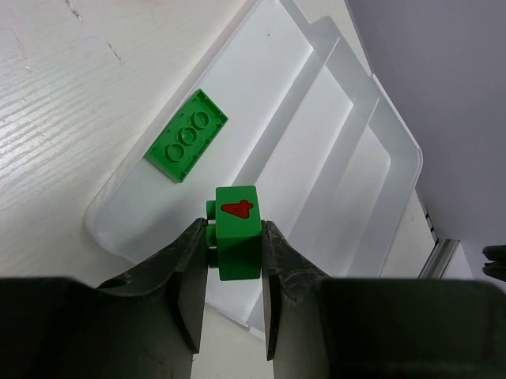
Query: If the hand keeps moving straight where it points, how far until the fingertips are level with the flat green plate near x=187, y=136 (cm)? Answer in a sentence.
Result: The forward offset of the flat green plate near x=187, y=136 from the gripper's fingertips along the gripper's pointing direction is 9.2 cm.
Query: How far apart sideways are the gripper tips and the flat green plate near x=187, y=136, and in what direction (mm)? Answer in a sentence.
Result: The TCP must translate sideways to align with the flat green plate near x=187, y=136, by 38 mm to the left.
